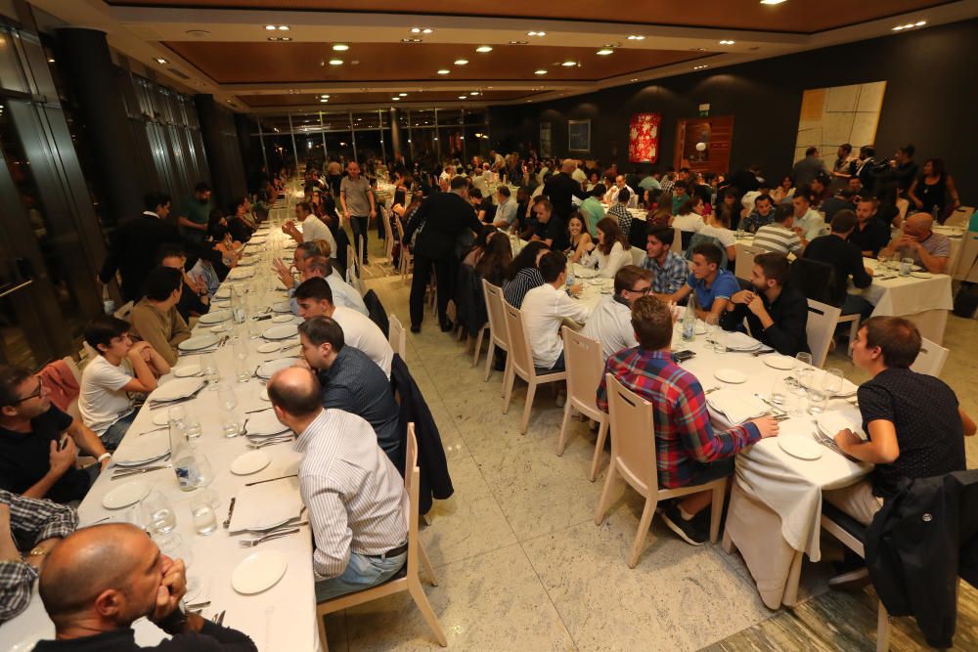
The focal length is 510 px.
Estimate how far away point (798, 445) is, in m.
2.072
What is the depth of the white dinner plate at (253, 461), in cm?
203.9
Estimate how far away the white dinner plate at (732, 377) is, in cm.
262.5
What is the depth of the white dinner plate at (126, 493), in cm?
187.5
